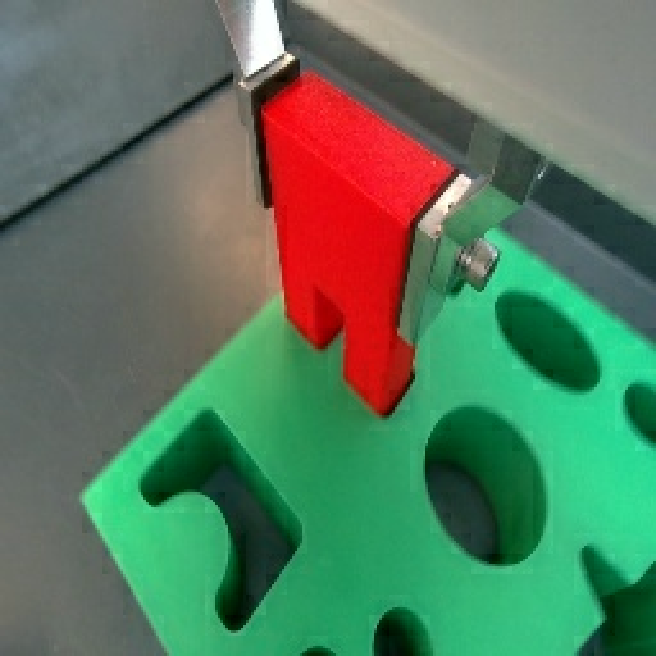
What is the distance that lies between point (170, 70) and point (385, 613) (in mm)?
358

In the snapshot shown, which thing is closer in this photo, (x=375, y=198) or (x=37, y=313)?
(x=375, y=198)

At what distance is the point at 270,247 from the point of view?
0.955 ft

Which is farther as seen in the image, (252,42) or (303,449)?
(303,449)

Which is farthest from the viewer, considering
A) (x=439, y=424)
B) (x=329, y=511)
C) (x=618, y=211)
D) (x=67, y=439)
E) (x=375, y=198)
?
(x=618, y=211)

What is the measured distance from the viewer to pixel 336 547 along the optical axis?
0.510 feet

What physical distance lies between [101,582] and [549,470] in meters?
0.210

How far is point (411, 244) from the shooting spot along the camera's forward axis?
0.375 ft

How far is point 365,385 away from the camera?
17.6 cm

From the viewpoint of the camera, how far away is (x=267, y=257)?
0.286 metres

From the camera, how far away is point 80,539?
0.197 m

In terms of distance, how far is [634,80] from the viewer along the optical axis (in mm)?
55

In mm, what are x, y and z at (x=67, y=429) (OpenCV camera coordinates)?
(-142, 43, 222)

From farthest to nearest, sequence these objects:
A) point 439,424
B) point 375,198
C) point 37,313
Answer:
point 37,313
point 439,424
point 375,198

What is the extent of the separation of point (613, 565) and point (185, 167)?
32.9cm

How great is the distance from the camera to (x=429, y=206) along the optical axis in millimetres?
111

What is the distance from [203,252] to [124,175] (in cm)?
9.4

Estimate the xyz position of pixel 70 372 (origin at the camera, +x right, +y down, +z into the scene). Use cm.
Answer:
(-15.0, 2.0, 23.8)

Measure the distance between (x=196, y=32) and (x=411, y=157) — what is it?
1.075ft

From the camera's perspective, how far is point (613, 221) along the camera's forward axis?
29.5 cm

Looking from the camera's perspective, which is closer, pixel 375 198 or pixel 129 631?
pixel 375 198

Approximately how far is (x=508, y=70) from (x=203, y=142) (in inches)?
12.50

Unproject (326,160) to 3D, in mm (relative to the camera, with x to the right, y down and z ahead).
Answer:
(2, -38, 119)
